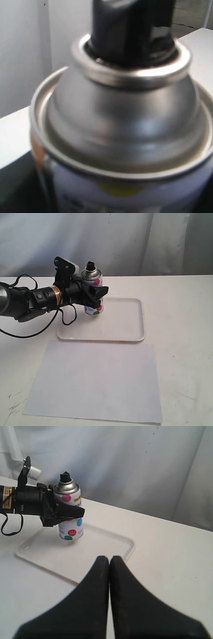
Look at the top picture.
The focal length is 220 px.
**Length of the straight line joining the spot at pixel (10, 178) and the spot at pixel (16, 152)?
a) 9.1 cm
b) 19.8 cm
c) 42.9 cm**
b) 19.8 cm

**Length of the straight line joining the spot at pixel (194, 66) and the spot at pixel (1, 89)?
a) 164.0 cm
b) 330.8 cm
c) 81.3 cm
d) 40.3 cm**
d) 40.3 cm

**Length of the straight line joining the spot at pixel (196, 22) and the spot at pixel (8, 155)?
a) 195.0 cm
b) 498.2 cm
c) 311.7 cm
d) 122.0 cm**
c) 311.7 cm

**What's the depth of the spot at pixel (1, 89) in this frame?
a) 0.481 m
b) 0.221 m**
a) 0.481 m

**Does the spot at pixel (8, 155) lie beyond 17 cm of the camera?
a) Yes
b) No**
a) Yes

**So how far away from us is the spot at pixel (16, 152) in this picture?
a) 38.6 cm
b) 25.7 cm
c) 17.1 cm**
b) 25.7 cm

